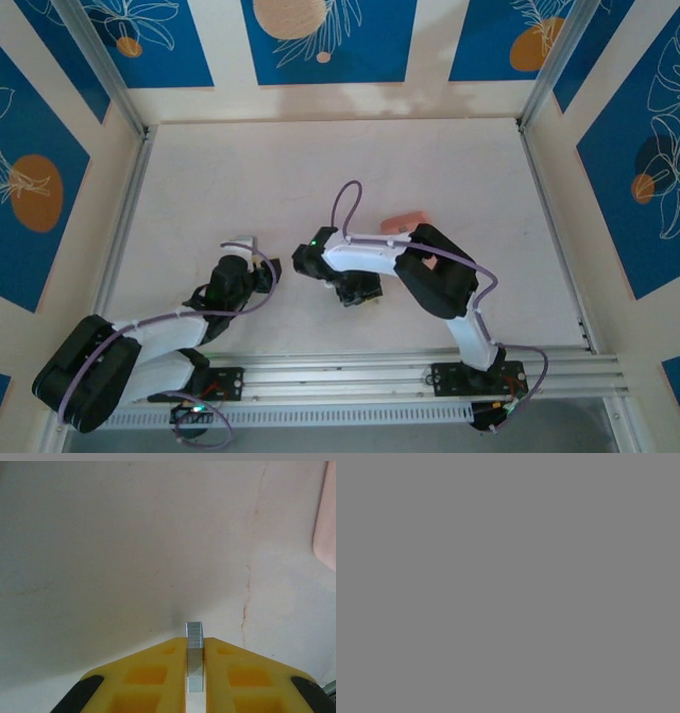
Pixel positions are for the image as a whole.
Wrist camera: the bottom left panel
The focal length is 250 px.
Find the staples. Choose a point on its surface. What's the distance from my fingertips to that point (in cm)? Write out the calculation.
Where the fingertips would meet: at (197, 650), depth ≈ 9.4 cm
Staples: at (193, 656), depth ≈ 9.0 cm
Ahead = object depth − fingertip depth = 9.0 − 9.4 = -0.4 cm
Right of the fingertips ≈ -0.1 cm
Down from the fingertips ≈ 0.1 cm
Distance = √(ahead² + right² + down²) = √((-0.4)² + (-0.1)² + 0.1²) = 0.4 cm
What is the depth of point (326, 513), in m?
0.108
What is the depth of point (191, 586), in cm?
9.7
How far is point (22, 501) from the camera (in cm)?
5.8
